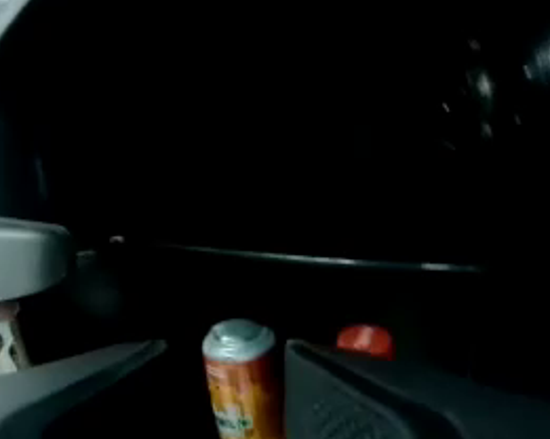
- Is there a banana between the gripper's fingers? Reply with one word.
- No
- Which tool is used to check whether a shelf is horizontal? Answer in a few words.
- A spirit level
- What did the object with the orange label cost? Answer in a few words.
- Can't tell from the photo
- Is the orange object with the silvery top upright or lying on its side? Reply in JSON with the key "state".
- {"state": "upright"}
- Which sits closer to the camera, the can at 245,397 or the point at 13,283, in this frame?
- the point at 13,283
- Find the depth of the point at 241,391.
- 9.6 in
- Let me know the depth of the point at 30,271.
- 3.9 in
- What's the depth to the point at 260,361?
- 9.6 in
